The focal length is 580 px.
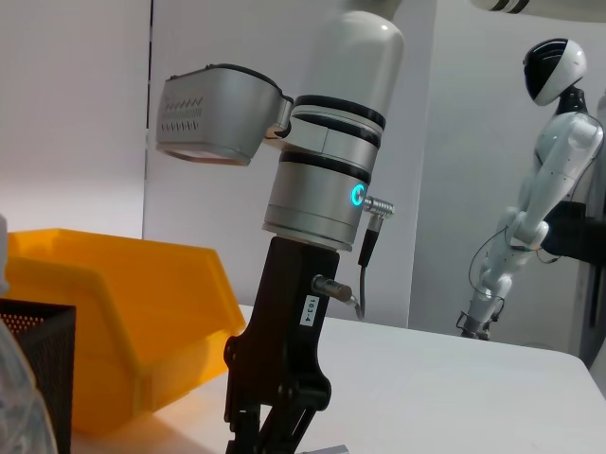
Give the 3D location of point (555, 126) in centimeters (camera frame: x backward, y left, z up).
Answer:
(-181.0, -80.2, 32.2)

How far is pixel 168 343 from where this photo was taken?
481mm

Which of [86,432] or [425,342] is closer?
[86,432]

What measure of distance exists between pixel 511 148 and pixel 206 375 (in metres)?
2.282

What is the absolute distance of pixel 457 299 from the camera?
253.6cm

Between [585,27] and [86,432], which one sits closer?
[86,432]

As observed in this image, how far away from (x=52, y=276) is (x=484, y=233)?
2324 mm

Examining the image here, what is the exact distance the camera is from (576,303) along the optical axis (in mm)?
1893

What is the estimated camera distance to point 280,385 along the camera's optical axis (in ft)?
1.014

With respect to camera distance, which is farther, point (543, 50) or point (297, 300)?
point (543, 50)

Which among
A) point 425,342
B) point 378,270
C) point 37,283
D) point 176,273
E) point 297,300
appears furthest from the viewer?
point 378,270

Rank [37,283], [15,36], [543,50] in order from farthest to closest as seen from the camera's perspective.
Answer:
1. [543,50]
2. [15,36]
3. [37,283]

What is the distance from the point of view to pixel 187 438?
0.412 meters

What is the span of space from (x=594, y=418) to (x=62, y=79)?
25.16 inches

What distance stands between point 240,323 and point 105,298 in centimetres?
14.1

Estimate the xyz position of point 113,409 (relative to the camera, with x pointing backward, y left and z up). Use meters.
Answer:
(-0.379, 0.120, -0.117)

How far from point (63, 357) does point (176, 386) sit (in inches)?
4.23

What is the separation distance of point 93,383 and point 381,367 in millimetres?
302

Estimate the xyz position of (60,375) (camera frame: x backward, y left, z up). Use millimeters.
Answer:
(-315, 128, -79)

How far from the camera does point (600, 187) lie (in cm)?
186.4

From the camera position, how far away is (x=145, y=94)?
82.5 cm

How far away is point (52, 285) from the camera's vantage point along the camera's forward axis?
389mm

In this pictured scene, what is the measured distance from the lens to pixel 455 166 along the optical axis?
8.165 ft
